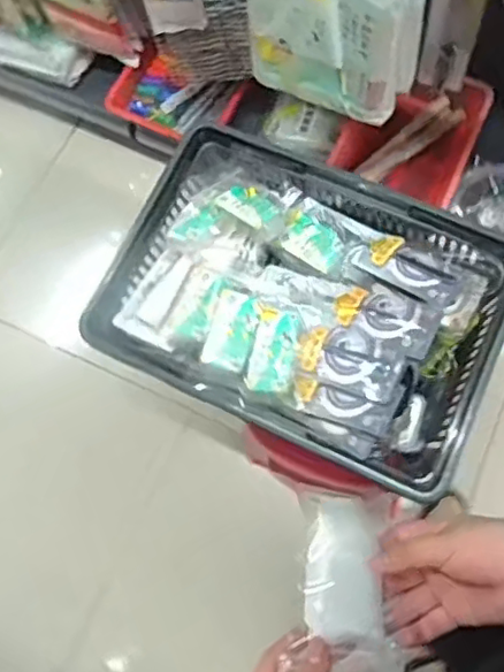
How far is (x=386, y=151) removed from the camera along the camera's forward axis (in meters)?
1.393

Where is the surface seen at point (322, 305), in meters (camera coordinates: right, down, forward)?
(0.084, -0.037, 0.790)

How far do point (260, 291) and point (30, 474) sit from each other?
992 millimetres

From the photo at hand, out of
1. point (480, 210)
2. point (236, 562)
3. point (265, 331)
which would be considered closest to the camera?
point (265, 331)

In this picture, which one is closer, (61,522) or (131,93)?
(131,93)

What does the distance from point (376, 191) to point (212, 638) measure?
1.078m

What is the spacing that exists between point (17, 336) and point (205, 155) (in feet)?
2.799

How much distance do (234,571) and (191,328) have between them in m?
0.879

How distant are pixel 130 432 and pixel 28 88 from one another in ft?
2.629

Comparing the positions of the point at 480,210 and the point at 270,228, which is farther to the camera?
the point at 480,210

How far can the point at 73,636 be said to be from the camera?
5.004ft

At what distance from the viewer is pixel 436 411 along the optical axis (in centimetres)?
81.3

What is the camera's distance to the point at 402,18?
0.813 meters

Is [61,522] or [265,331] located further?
[61,522]

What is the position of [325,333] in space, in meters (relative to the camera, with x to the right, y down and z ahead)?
(0.084, -0.005, 0.771)

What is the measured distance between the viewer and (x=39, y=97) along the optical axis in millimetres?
1544

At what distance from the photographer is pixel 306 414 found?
2.538 feet

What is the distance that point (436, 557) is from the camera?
0.502 m

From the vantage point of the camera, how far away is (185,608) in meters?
1.534

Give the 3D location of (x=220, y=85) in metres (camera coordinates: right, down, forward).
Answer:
(-0.067, -0.535, 1.415)

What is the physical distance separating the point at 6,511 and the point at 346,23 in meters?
1.247

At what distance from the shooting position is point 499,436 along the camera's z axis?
1446mm

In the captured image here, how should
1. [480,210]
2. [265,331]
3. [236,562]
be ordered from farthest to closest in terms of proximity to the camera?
[236,562]
[480,210]
[265,331]
